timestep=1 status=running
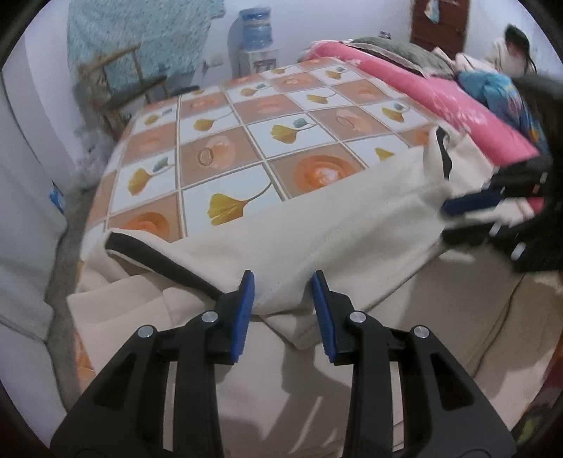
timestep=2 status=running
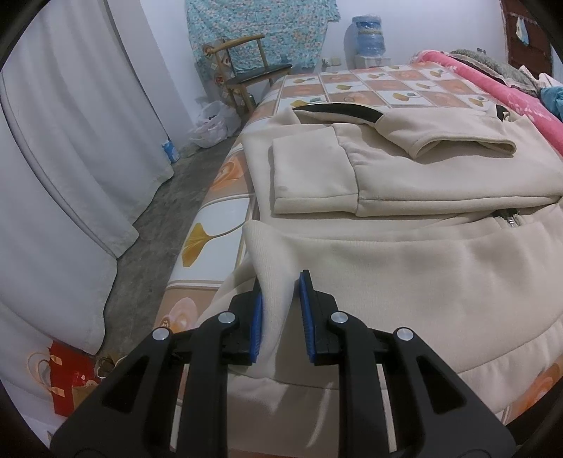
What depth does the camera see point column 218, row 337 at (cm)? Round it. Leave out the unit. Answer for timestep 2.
7
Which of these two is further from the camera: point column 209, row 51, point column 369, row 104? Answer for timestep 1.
point column 209, row 51
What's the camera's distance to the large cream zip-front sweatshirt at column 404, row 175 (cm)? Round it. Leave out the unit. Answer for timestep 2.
15
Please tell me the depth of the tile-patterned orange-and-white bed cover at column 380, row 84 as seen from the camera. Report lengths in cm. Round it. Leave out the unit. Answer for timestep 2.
37
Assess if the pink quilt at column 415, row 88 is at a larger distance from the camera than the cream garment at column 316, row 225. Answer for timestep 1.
yes
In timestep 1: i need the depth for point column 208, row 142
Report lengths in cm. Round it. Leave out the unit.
26
